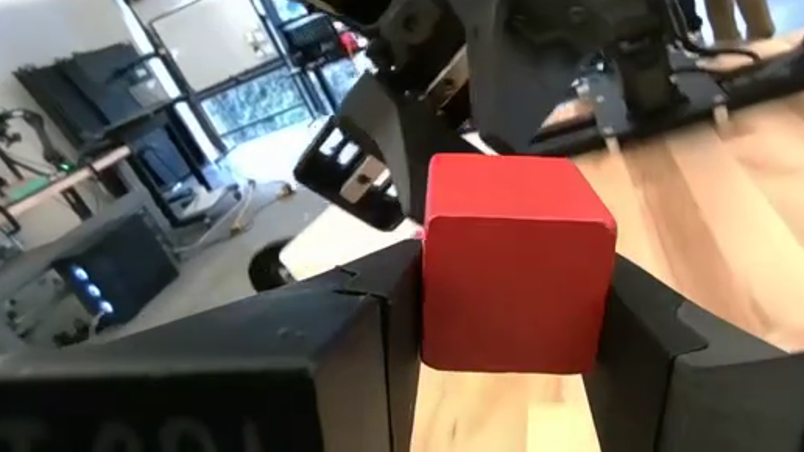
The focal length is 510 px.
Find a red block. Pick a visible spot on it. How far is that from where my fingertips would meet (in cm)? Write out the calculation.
Where the fingertips would meet: pixel (492, 264), depth: about 11.0 cm
Red block: pixel (522, 228), depth: about 7.7 cm
Ahead = object depth - fingertip depth = 7.7 - 11.0 = -3.3 cm
Right of the fingertips: about 0.2 cm
Down from the fingertips: about -1.1 cm
Distance = sqrt(ahead^2 + right^2 + down^2) = sqrt((-3.3)^2 + 0.2^2 + (-1.1)^2) = 3.5 cm
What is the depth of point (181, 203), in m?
3.873
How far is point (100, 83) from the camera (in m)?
3.649
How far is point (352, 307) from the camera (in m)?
0.059
